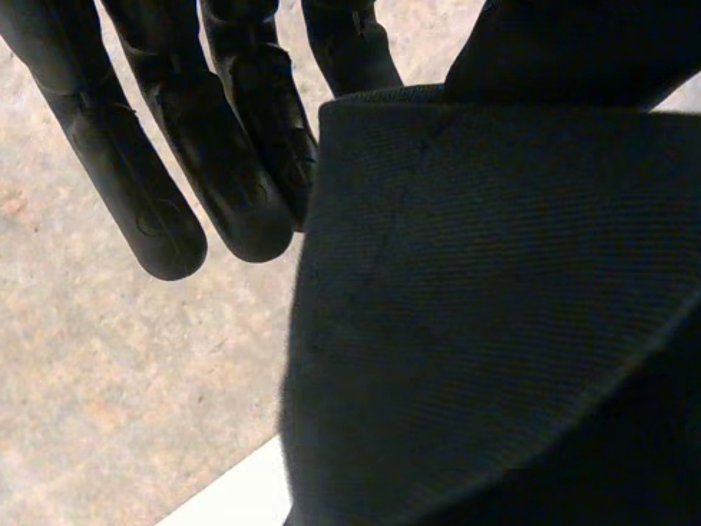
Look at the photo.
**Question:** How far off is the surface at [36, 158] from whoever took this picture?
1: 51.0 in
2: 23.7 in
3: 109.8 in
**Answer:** 2

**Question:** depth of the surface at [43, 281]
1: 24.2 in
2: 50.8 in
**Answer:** 1

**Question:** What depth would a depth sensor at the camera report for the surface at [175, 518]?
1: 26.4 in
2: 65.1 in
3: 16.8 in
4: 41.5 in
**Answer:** 1

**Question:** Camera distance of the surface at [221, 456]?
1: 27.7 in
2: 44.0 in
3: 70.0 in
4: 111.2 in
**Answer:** 1

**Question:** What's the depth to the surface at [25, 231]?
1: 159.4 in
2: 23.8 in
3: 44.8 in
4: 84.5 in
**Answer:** 2

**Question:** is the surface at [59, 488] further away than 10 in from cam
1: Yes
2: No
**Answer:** 1

